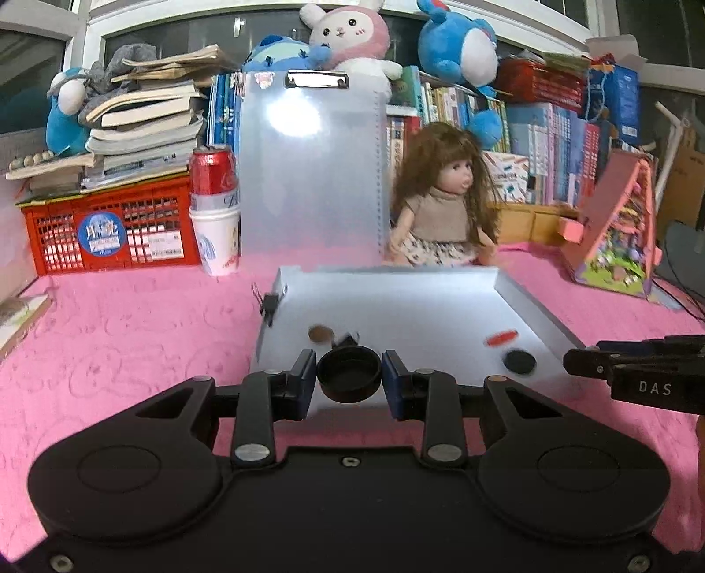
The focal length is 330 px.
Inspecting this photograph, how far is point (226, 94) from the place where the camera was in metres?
0.415

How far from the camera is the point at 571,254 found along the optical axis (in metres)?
0.493

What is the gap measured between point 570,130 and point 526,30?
0.318 metres

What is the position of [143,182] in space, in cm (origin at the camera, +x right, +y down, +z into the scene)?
(-31.1, -14.3, 40.8)

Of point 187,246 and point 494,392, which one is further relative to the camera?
point 187,246

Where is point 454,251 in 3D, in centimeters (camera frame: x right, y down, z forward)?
(16.8, -4.2, 51.7)

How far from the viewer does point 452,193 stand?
478mm

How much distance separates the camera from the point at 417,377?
0.102 metres

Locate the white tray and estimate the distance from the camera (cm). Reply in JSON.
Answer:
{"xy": [441, 299], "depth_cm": 39.8}

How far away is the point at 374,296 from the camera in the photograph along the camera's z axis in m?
0.400

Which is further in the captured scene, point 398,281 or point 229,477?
point 398,281

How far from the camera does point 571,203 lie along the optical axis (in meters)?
0.660

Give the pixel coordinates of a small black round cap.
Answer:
[348,372]

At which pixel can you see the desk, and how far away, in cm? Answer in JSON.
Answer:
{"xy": [131, 335], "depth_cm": 30.4}

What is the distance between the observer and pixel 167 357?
279 mm

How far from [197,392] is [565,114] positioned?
82.5 centimetres

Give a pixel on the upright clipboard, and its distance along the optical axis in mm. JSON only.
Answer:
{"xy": [308, 119], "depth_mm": 454}

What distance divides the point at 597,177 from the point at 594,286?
370mm

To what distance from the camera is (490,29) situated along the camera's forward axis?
55.5cm

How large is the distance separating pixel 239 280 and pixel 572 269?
53.9 centimetres

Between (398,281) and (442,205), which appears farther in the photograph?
(442,205)
